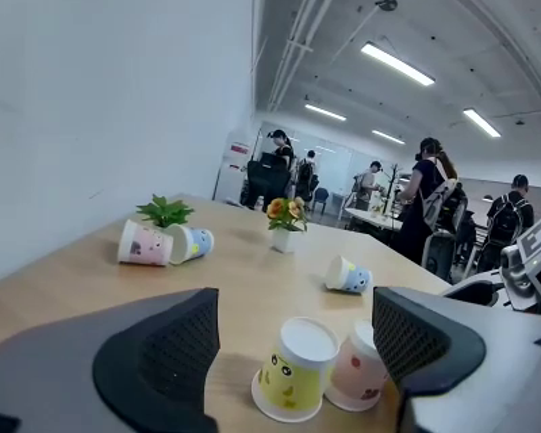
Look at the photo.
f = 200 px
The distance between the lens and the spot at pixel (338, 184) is 4.68 meters.
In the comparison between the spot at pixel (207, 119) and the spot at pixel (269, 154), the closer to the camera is the spot at pixel (207, 119).
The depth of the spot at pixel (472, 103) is 2.66 meters.
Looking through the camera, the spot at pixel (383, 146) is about 4.45 meters away.
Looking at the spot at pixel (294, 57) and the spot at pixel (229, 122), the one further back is the spot at pixel (294, 57).
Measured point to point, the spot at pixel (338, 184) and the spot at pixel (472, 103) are 3.64 meters apart.
